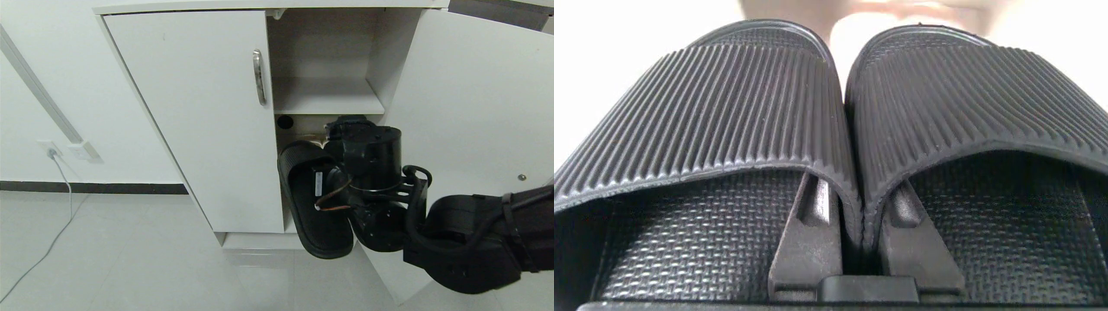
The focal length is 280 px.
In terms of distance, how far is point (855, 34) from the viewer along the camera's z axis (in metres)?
0.415

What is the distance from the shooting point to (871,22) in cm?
42.3
